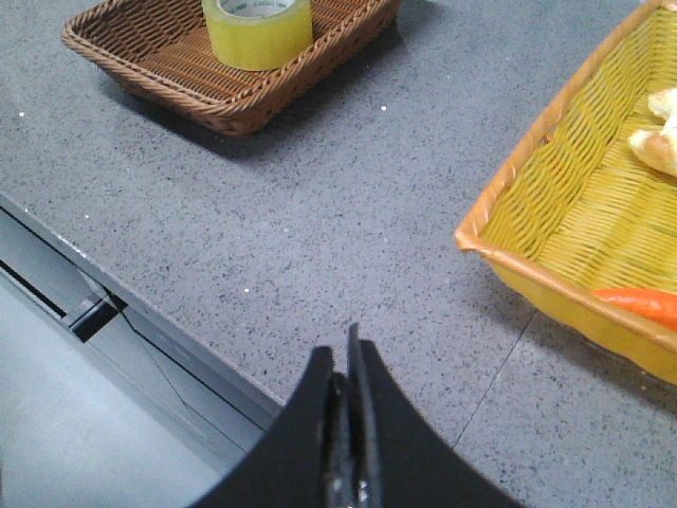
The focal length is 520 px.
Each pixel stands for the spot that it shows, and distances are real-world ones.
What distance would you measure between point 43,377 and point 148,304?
1.092 meters

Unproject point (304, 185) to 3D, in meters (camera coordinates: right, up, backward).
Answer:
(-0.027, 0.048, -0.447)

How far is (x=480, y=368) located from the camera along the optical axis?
0.334m

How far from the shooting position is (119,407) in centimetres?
120.6

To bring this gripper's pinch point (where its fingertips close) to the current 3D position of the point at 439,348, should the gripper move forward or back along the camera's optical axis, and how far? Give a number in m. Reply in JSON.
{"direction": "forward", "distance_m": 0.228}

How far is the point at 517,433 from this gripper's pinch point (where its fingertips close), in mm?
232

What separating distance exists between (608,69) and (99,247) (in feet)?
1.445

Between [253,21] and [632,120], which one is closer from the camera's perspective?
[632,120]

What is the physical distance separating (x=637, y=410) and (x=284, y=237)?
0.861 feet

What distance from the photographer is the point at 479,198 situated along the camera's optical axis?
322 mm

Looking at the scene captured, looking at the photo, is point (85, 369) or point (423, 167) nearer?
point (423, 167)

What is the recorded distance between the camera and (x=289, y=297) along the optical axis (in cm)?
37.5

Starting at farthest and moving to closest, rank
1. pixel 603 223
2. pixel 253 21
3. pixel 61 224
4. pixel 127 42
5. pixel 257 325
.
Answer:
pixel 127 42
pixel 253 21
pixel 61 224
pixel 603 223
pixel 257 325

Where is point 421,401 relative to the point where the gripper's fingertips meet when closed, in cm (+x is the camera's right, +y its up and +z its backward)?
(5.0, -6.7, -20.6)

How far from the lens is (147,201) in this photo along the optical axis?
44.4 cm

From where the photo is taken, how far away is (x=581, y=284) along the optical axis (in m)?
0.355

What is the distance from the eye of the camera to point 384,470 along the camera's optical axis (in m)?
0.068

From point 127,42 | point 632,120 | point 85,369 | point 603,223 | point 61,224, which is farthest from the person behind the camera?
point 85,369

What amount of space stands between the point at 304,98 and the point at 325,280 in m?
0.224

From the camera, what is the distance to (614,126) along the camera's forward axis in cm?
45.0

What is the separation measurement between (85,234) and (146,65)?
22.5cm

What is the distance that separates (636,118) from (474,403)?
1.020 ft

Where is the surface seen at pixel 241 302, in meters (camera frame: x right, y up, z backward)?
(-0.067, -0.043, -0.374)

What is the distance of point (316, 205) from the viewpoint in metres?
0.431

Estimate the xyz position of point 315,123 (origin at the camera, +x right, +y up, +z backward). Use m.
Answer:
(-0.019, 0.113, -0.499)

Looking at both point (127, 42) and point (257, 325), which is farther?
point (127, 42)

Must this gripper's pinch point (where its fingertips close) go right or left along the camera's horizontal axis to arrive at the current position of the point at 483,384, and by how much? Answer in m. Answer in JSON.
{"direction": "right", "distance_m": 0.090}
